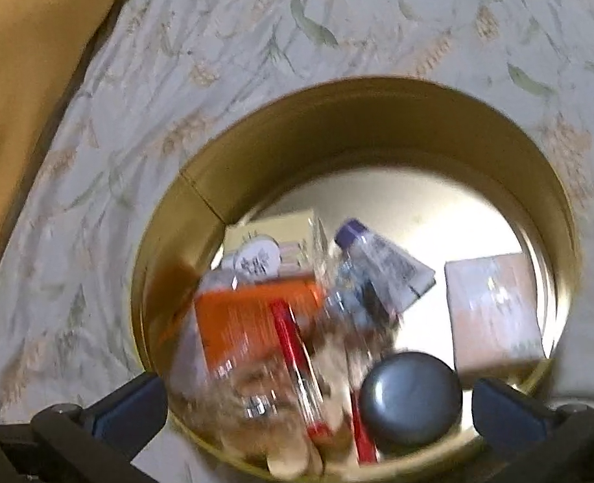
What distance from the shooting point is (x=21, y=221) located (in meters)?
0.473

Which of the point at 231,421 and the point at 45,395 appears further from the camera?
the point at 45,395

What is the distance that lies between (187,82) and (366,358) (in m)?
0.385

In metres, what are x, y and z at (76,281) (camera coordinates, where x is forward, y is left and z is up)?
(0.408, 0.201, -0.035)

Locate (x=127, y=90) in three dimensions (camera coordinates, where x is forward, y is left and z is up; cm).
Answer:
(55.6, 21.2, 18.8)

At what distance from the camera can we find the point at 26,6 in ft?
1.654

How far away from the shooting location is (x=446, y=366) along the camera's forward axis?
0.258 metres

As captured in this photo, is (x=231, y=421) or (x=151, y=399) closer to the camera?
(x=151, y=399)

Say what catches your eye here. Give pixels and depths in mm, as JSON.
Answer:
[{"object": "dark round case", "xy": [410, 398], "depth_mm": 250}, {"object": "pale box", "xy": [495, 313], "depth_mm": 257}, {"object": "orange packet", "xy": [238, 323], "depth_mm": 274}]

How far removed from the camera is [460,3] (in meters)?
0.453

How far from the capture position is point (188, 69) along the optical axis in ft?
1.758

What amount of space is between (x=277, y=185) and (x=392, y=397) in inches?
8.29

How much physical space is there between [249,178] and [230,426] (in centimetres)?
20.6

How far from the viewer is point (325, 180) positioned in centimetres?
39.0

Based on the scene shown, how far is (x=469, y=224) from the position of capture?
0.326 m

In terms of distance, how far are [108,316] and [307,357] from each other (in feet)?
0.652

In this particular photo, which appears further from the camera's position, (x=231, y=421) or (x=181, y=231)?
(x=181, y=231)

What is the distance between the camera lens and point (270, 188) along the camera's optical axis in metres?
0.401
